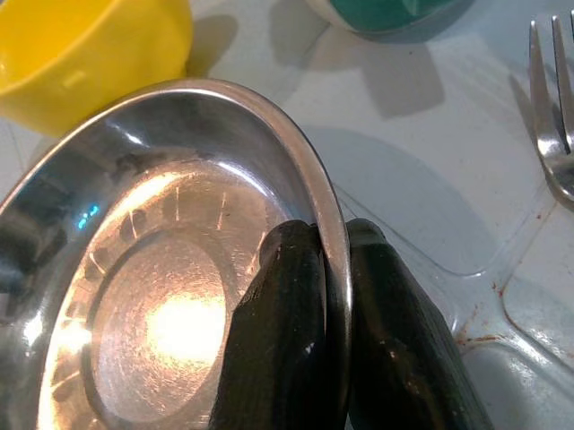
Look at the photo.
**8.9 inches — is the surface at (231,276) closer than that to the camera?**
yes

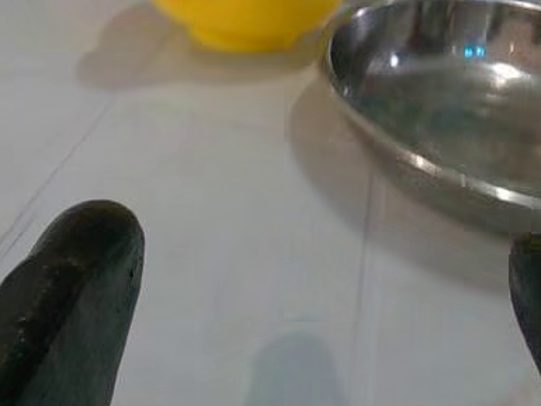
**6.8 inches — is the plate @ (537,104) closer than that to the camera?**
no

